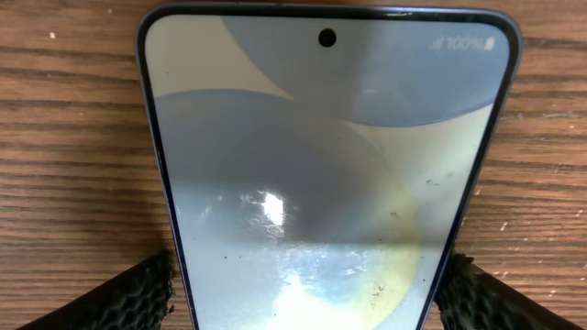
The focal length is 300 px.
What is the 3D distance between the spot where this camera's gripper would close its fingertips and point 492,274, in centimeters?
6.6

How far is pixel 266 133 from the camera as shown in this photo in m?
0.07

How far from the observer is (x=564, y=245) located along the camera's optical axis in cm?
9.1

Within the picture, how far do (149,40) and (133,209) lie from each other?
0.160 feet

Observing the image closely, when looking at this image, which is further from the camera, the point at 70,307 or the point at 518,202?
the point at 518,202

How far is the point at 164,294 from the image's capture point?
9.2cm

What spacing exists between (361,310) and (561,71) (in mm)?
83

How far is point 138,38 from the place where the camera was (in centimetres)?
6.3

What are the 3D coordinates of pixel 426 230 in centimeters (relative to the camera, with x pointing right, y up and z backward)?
(3.6, -1.8, -8.1)

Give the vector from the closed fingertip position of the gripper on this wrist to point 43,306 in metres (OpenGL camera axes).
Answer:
(-0.090, -0.017, -0.011)

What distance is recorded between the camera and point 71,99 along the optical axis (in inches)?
2.79

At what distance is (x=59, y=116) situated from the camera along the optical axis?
73 mm

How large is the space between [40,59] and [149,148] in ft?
0.10

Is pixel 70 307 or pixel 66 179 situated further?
pixel 66 179

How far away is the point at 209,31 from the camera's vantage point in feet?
0.20

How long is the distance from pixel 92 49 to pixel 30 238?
0.07m

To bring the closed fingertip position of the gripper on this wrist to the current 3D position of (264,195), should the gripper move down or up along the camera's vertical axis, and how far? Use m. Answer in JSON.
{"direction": "up", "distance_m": 0.026}

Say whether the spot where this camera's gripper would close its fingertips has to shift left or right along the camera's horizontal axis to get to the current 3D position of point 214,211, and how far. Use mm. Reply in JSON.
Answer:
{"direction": "left", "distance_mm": 20}

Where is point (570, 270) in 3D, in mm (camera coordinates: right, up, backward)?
(90, -34, -96)

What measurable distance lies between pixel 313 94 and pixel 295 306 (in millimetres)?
67

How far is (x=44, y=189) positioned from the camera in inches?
3.26

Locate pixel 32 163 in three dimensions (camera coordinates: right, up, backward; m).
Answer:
(-0.070, 0.001, -0.079)

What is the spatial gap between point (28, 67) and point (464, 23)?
3.74 inches

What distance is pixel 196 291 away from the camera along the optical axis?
0.09 metres
